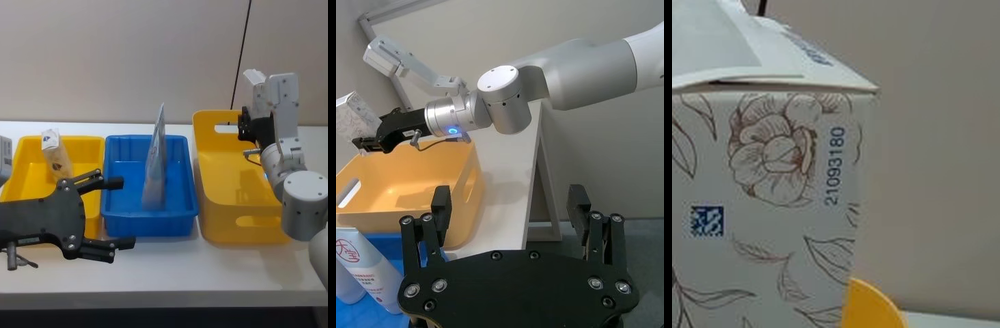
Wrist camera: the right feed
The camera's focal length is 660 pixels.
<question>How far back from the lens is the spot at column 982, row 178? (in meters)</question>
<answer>0.478 meters.</answer>
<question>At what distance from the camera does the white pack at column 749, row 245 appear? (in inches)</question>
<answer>4.1 inches.</answer>
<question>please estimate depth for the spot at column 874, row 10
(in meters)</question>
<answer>0.402 meters.</answer>
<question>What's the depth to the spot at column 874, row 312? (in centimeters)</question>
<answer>30.9 centimeters.</answer>
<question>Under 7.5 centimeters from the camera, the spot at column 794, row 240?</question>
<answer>Nope.</answer>
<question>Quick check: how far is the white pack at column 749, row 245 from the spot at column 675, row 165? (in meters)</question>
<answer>0.018 meters.</answer>
